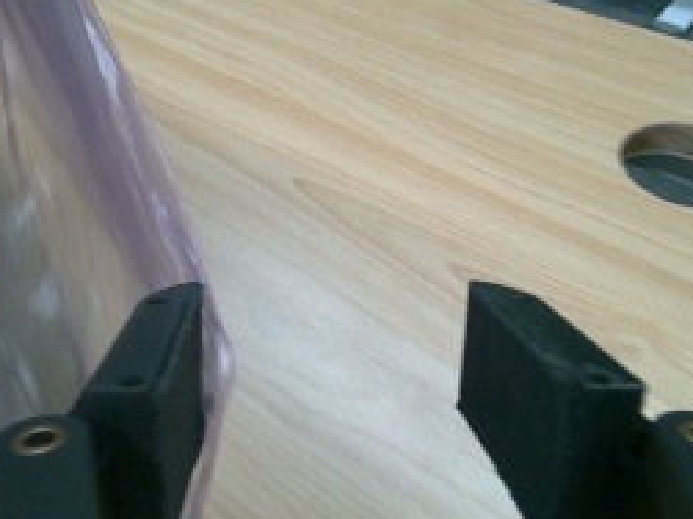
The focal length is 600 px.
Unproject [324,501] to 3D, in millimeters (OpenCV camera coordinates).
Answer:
(-7, 70, 172)

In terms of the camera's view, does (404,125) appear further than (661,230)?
Yes

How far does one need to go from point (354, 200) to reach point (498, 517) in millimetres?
129

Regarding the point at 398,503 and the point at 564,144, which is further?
the point at 564,144

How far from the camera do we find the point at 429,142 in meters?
0.269

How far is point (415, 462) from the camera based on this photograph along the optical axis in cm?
18.0

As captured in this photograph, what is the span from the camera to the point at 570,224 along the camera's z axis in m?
0.237

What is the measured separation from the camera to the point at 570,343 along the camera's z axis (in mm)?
86

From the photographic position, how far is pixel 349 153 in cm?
26.4

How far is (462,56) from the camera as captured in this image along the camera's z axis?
30.8cm

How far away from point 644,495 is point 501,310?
3.1cm

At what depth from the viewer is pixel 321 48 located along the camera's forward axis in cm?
31.6

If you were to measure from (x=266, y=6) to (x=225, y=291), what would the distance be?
19.9 cm

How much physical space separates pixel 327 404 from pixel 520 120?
0.526 ft

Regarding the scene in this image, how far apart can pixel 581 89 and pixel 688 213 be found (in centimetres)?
8.0

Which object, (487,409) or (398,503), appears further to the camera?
(398,503)

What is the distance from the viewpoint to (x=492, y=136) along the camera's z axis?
0.270m

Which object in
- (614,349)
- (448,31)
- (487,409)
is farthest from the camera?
(448,31)

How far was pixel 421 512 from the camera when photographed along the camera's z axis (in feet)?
0.559

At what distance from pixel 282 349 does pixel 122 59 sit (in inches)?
7.99

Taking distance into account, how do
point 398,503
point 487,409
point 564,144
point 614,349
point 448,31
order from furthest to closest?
point 448,31, point 564,144, point 614,349, point 398,503, point 487,409

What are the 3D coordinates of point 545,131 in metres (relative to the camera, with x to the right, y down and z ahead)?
(0.085, -0.055, 0.271)

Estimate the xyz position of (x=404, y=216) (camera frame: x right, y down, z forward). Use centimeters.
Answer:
(2.2, -1.7, 24.1)
